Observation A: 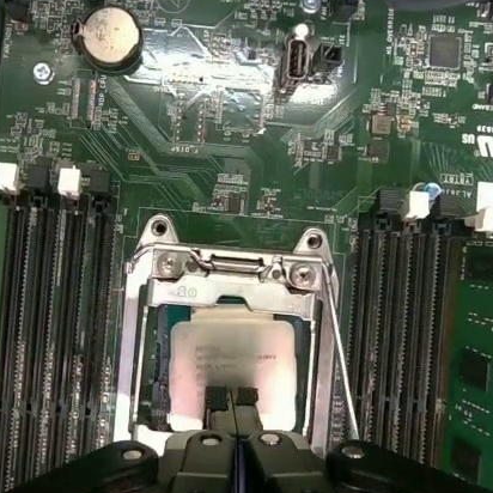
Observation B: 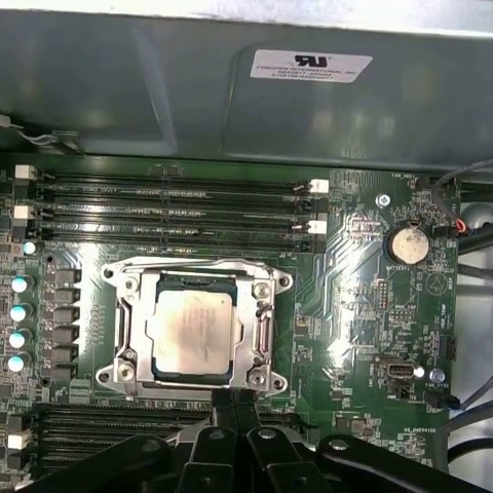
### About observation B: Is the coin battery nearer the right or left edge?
right

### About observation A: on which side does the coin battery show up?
left

